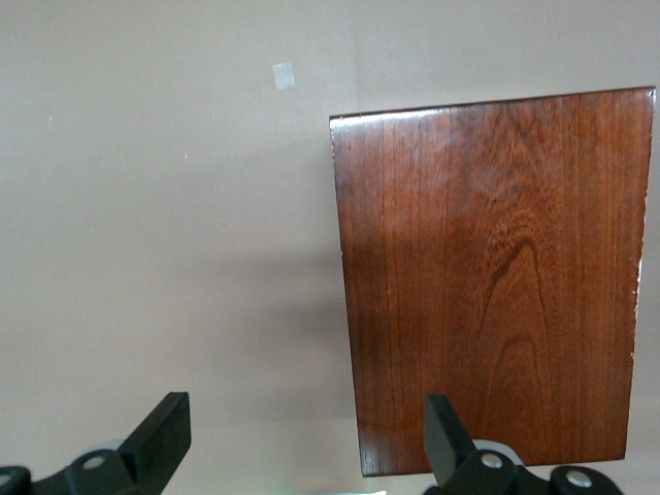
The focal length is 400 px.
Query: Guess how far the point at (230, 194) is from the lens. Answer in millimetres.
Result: 541
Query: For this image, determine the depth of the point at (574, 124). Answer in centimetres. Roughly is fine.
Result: 31
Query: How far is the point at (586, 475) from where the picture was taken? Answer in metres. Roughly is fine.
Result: 0.09
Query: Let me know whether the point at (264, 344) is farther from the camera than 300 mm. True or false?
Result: true
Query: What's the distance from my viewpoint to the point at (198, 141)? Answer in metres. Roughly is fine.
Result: 0.53
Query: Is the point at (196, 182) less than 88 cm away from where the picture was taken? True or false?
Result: true
